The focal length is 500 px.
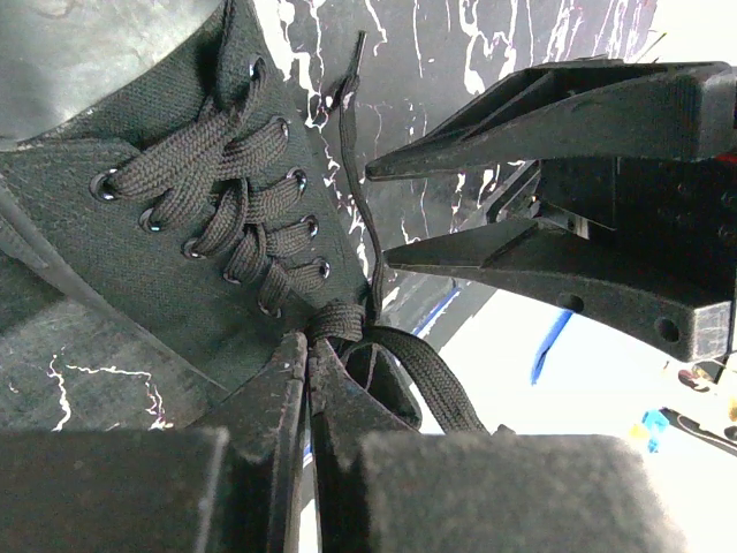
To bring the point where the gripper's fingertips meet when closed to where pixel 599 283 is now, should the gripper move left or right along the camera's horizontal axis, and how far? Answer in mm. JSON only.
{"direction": "right", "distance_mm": 98}

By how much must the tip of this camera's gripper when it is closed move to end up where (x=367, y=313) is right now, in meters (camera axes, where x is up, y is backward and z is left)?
(0.004, -0.051, -0.018)

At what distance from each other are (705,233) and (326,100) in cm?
14.5

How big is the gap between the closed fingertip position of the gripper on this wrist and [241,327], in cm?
3.4

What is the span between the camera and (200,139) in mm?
114

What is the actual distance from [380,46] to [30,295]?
17.7 cm

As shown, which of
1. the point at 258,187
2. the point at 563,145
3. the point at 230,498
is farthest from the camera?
the point at 563,145

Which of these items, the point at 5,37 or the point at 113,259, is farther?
the point at 113,259

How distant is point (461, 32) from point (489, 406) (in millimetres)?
540

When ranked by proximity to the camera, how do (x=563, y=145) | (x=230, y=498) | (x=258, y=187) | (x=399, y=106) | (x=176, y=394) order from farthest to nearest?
(x=399, y=106), (x=176, y=394), (x=563, y=145), (x=258, y=187), (x=230, y=498)

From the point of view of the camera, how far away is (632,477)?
0.109ft

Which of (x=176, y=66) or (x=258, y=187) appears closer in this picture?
(x=176, y=66)

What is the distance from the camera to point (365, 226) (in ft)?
0.903

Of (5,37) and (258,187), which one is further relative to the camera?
(258,187)

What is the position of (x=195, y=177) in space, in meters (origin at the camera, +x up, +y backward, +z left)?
(0.024, -0.120, 0.043)

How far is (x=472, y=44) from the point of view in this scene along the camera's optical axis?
293 millimetres

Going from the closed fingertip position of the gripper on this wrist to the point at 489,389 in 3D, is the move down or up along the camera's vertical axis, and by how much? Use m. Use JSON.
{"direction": "down", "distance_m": 0.128}

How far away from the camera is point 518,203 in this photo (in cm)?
44.2

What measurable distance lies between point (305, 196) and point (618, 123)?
0.095m

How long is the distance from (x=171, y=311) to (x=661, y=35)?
0.695m

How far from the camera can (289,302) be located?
0.536ft

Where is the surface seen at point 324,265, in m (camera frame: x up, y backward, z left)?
(0.004, -0.167, 0.015)

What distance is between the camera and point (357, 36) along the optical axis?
213 millimetres

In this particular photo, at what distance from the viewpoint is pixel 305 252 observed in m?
0.158

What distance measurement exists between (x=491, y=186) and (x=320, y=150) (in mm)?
208

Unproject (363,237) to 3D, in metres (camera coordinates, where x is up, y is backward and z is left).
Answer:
(0.021, -0.276, 0.004)

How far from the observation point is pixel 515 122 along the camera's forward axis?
0.177 meters
